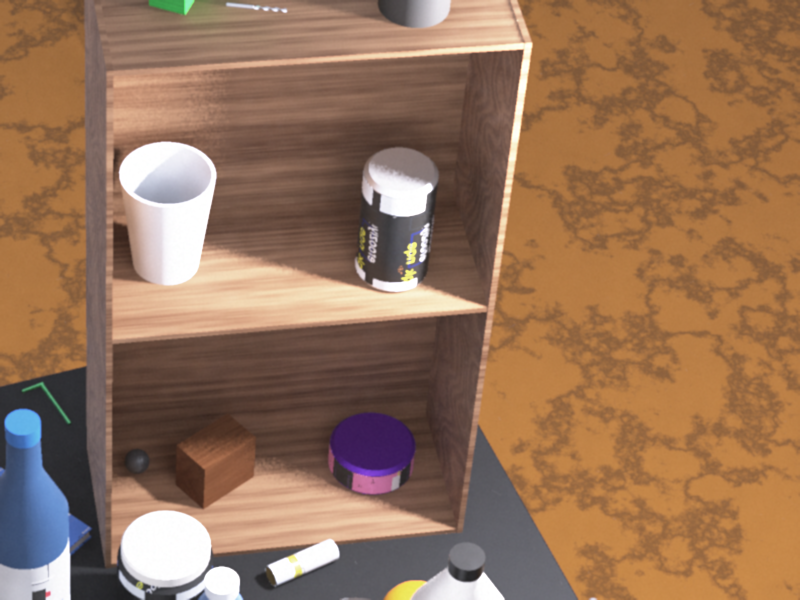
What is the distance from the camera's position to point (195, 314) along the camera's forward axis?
244.8cm

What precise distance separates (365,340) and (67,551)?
40.4 cm

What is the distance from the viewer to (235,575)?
2.447 m

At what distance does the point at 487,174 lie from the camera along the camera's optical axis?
8.009ft

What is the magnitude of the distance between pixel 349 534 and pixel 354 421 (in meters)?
0.122

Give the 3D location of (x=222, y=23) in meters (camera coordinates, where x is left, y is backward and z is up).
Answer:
(0.145, -2.255, 0.226)

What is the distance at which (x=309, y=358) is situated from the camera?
106.85 inches

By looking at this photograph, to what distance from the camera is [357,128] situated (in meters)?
2.510

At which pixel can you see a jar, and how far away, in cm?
(163, 558), 251.9 cm

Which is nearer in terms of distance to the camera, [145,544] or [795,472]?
[145,544]

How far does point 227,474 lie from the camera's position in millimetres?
2686

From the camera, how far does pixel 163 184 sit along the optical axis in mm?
2470

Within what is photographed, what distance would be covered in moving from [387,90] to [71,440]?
527mm

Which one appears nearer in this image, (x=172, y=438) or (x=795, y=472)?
(x=172, y=438)

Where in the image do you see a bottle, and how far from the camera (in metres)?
(31,519), 2.403 metres

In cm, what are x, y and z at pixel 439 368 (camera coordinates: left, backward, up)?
(-3.9, -271.8, -6.7)

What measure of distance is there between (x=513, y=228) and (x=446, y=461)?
1.371 metres

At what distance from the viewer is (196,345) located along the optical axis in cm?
267.0
